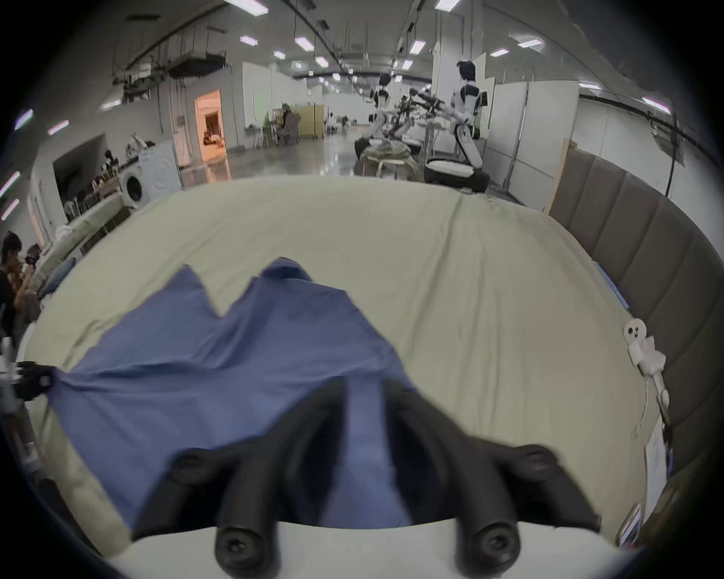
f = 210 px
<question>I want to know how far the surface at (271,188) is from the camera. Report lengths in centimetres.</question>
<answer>61.7 centimetres</answer>
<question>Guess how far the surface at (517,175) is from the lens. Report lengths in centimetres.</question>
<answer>214.2 centimetres</answer>
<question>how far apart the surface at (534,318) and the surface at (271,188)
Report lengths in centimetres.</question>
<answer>76.5 centimetres</answer>
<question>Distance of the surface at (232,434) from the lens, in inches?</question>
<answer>5.4 inches</answer>
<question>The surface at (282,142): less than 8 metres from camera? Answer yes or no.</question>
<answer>Yes</answer>
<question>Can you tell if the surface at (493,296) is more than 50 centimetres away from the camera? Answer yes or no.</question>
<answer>No</answer>
